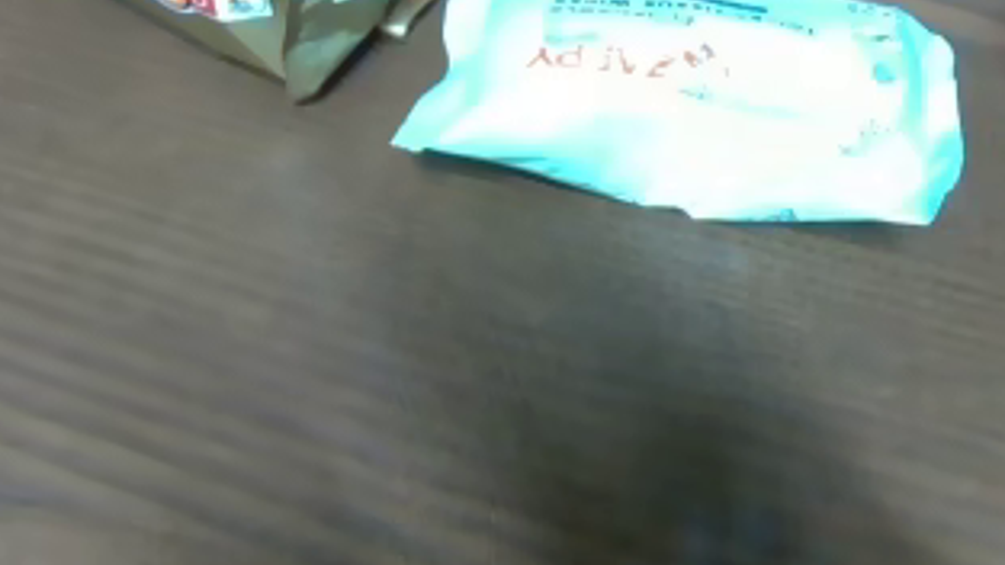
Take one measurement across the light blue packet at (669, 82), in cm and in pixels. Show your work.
Physical span ≈ 12.7 cm
Endpoints: (446, 29), (962, 153)
Span in the image = √((962 - 446)² + (153 - 29)²) = 531 px
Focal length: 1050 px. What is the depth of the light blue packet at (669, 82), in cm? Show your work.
Depth = focal length · physical span / span in the image = 1050 · 12.7 / 531 = 25.1 cm
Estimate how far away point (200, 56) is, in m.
0.262
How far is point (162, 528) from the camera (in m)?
0.195
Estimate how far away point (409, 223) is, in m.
0.241
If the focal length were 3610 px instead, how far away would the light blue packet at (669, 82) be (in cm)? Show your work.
Depth = focal length · physical span / span in the image = 3610 · 12.7 / 531 = 86.3 cm
